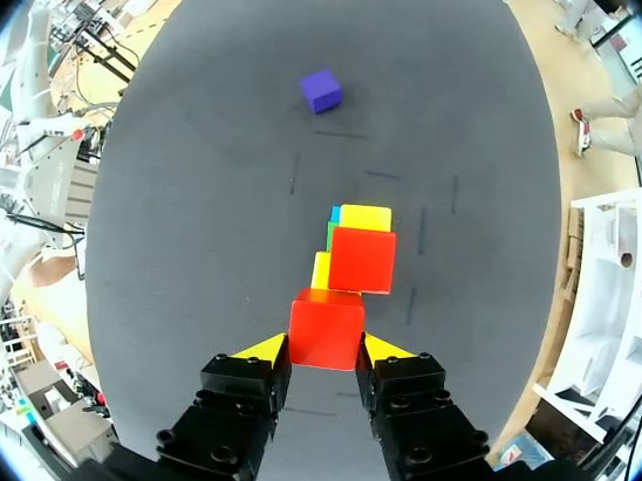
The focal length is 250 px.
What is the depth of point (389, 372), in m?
0.071
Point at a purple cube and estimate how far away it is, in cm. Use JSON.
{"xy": [322, 91], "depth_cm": 20.3}
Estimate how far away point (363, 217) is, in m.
0.143
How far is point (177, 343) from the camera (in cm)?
23.9
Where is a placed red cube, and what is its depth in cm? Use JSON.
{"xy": [362, 260], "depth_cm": 11.5}
